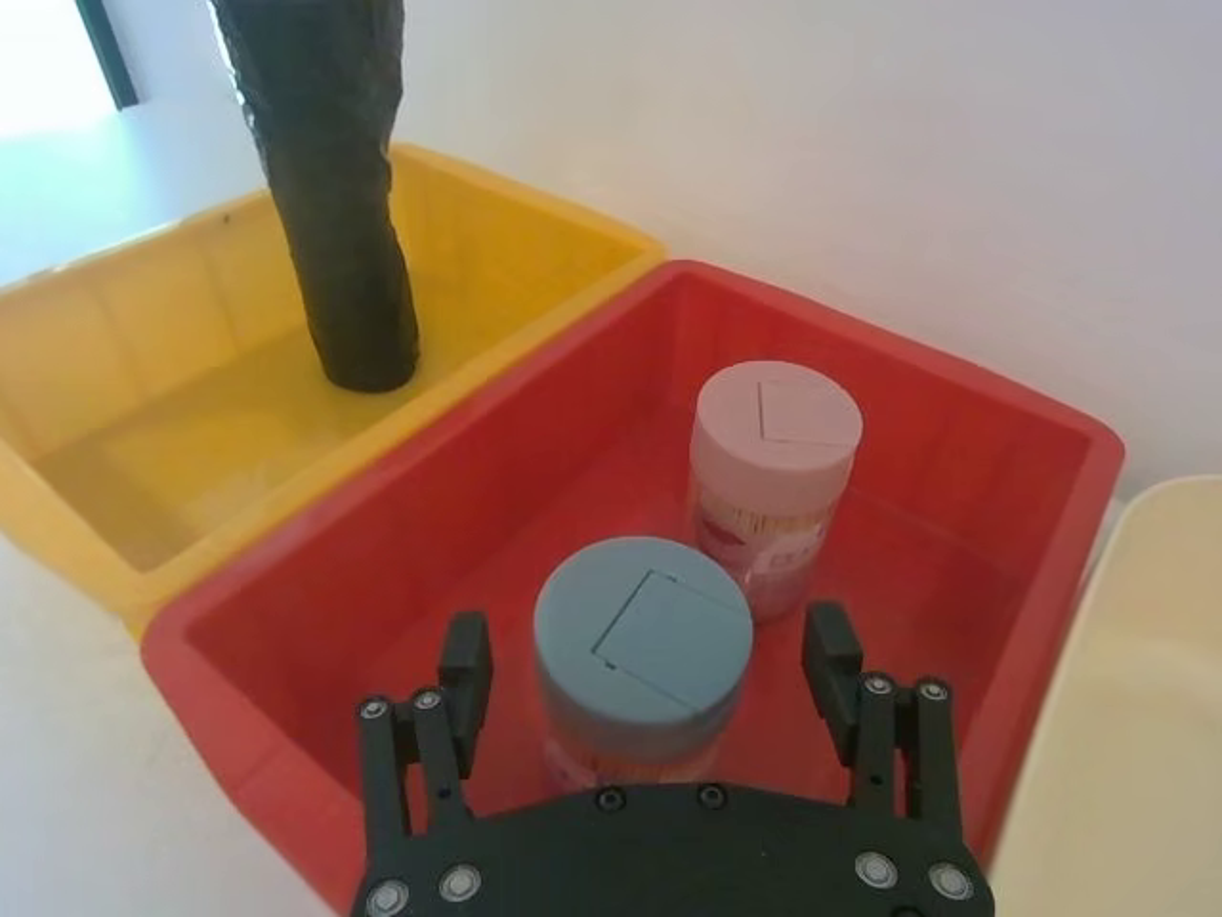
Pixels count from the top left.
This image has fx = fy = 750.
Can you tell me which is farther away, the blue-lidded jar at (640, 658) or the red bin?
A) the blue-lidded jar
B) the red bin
B)
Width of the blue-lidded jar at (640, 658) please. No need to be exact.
0.05 m
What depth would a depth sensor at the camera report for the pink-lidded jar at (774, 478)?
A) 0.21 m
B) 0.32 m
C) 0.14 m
A)
